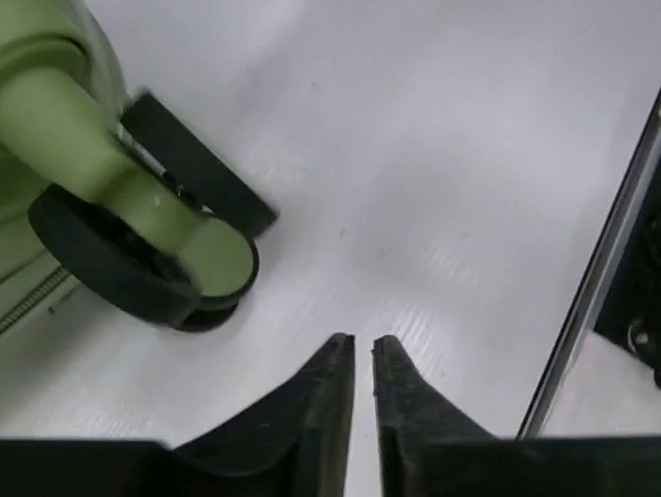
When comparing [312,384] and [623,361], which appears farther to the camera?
[623,361]

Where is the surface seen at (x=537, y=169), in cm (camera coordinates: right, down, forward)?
(15.9, -6.0, 42.1)

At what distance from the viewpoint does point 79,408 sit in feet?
1.05

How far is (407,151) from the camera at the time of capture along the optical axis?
0.40m

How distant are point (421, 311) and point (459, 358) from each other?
42mm

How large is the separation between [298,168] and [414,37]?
142 millimetres

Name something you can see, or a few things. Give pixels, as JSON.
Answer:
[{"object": "caster wheel", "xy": [135, 264]}]

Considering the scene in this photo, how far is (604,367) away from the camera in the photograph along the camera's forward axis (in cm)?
39.1

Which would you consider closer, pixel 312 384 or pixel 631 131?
pixel 312 384

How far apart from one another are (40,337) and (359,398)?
0.19 m

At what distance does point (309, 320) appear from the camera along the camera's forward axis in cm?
35.8

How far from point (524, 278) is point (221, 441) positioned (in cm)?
35.7

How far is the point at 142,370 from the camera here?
0.33 meters

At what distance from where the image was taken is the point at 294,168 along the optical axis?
1.246ft

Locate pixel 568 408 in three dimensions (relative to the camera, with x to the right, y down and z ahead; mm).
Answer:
(169, 114, 378)

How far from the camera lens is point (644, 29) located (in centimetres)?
48.0

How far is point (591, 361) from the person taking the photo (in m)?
0.39

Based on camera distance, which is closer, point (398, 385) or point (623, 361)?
point (398, 385)
